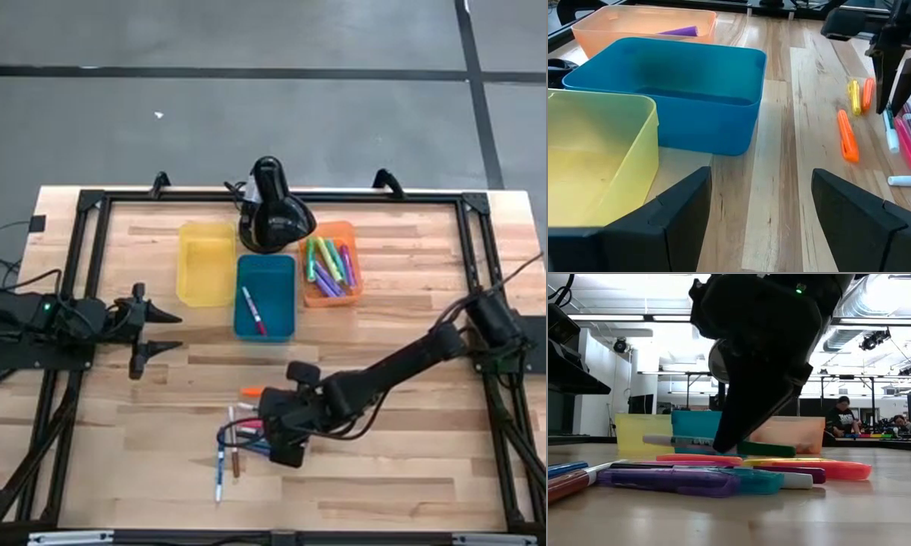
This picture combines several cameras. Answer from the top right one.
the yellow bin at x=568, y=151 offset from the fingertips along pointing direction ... 0.135 m
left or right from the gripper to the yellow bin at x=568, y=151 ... left
